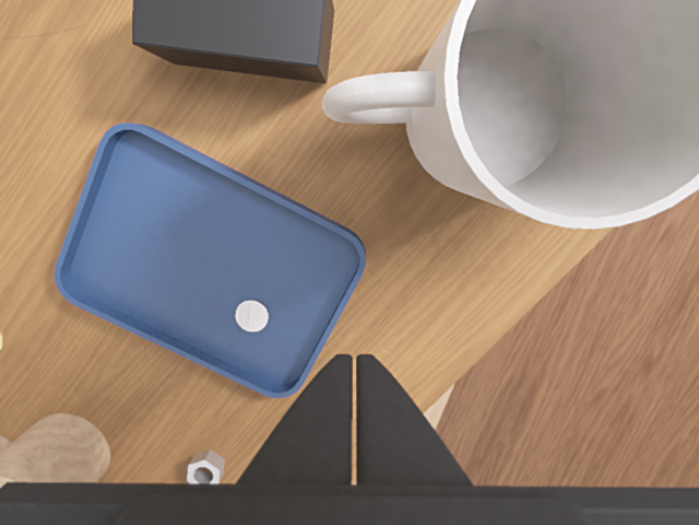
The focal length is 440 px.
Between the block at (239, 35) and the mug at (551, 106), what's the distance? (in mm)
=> About 150 mm.
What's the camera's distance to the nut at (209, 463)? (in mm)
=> About 265 mm.
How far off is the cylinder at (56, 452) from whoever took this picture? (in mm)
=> About 244 mm.
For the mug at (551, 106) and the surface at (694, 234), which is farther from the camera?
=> The surface at (694, 234).
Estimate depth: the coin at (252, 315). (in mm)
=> About 248 mm.
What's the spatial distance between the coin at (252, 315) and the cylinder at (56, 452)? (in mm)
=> About 133 mm.
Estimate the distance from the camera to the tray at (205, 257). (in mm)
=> About 243 mm.
